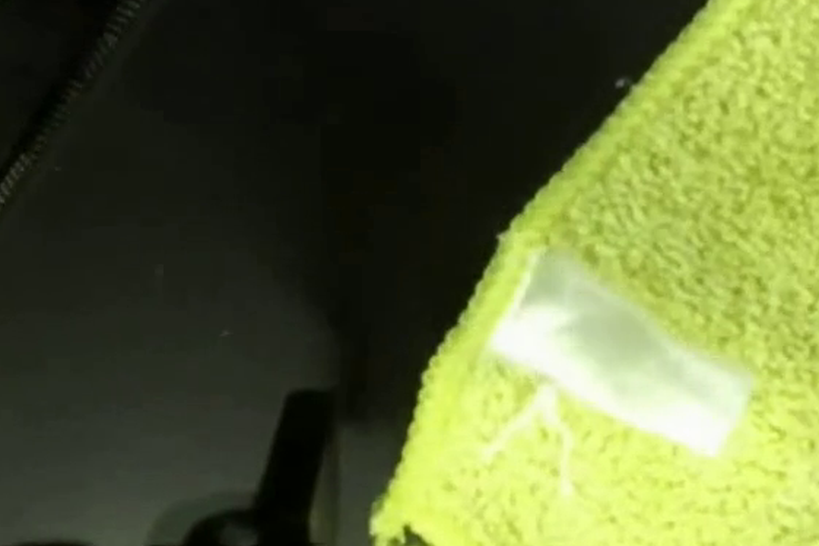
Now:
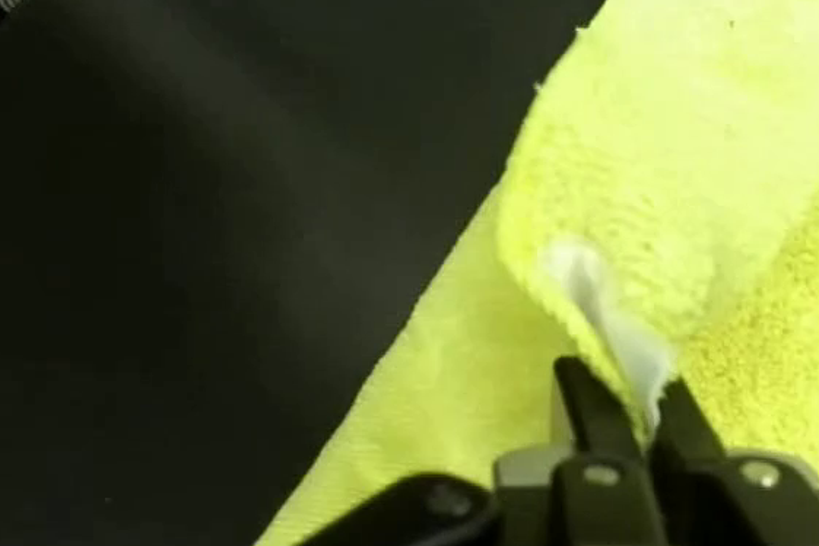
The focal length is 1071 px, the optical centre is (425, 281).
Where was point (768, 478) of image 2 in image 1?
on the gripper
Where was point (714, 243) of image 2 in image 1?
moved
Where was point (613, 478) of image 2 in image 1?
on the gripper
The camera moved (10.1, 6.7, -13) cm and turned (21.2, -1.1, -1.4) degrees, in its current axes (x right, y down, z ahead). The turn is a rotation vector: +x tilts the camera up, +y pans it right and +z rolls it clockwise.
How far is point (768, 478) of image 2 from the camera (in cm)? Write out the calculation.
Same point in image 1: it moves with the camera, so can't triangulate
Depth by eye ≈ 12.7 cm
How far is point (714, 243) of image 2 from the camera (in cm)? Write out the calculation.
Same point in image 1: it moved, so can't triangulate
Depth by eye ≈ 17.3 cm
